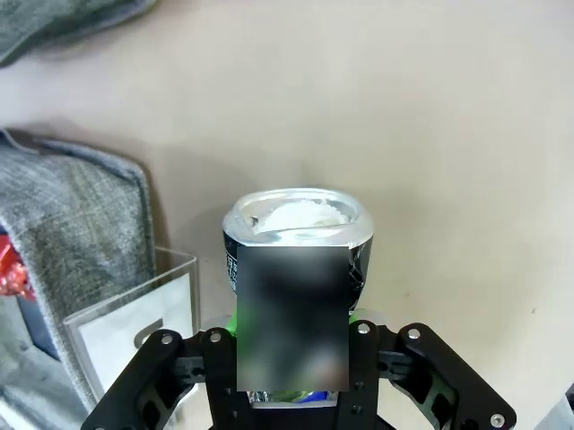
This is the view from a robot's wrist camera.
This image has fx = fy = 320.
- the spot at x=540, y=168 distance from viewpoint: 13 cm.
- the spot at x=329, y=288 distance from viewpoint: 10 cm.
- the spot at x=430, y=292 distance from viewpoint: 16 cm.
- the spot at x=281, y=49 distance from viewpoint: 13 cm.
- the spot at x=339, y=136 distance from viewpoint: 14 cm.
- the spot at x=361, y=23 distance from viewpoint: 12 cm.
